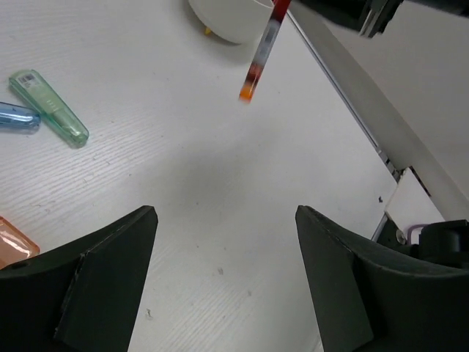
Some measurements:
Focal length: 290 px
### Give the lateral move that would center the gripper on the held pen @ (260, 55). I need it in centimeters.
About 2.3 centimeters right.

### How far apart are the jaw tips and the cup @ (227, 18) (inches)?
About 14.1 inches straight-line.

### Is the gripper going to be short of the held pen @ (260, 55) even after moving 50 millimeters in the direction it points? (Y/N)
Y.

